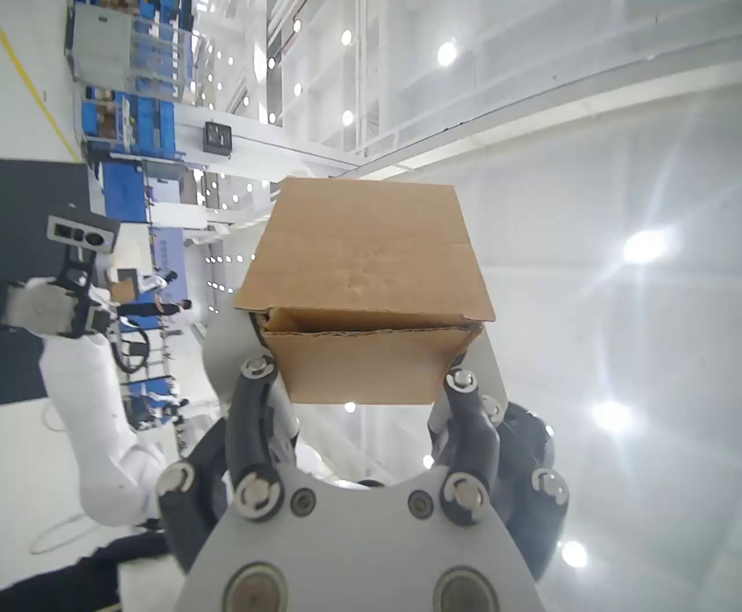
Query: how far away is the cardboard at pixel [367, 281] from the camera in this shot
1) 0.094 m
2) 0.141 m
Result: 1) 0.094 m
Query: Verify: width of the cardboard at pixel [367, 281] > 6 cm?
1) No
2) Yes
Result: 2) Yes
